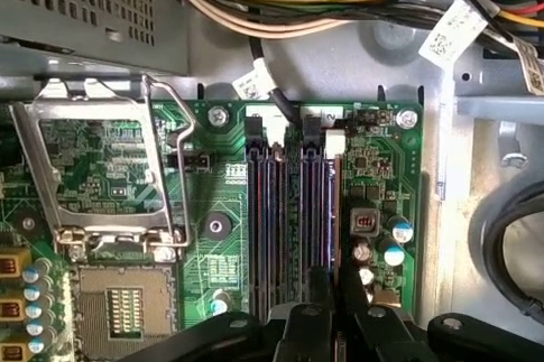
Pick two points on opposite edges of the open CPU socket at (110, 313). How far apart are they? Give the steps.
True span ≈ 4.0 cm
Edges: (75, 314), (174, 312)
Span in pixels = √((174 − 75)² + (314 − 312)²) = 99 px
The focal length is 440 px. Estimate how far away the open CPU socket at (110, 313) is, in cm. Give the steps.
Depth = focal length × true span / span in pixels = 440 × 4.0 / 99 = 17.8 cm
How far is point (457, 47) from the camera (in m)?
0.145
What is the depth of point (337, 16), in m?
0.165
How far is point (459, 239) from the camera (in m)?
0.193
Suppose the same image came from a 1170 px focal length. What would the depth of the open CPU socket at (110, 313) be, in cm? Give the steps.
Depth = focal length × true span / span in pixels = 1170 × 4.0 / 99 = 47.3 cm
